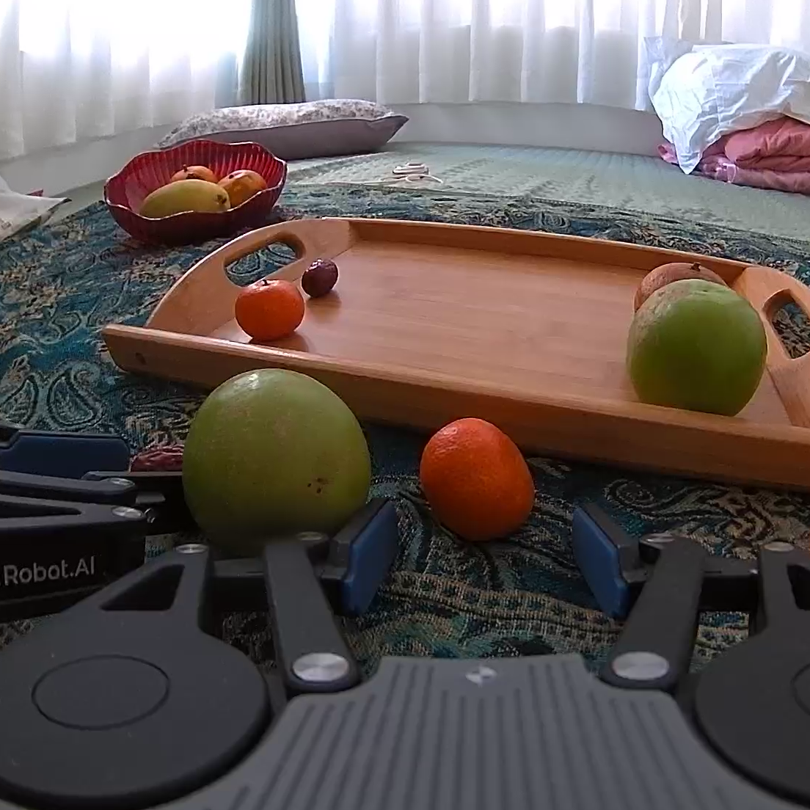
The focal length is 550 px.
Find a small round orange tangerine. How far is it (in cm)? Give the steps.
Pixel: (477, 479)
Edge pixels: (448, 424), (504, 536)
Apparent span = √((504 - 448)² + (536 - 424)²) = 125 px
Real span ≈ 3.8 cm
Depth = focal length · real span / apparent span = 550 · 3.8 / 125 = 16.7 cm
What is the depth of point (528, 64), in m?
1.53
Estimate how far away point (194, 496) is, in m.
0.12
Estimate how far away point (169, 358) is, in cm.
23.1
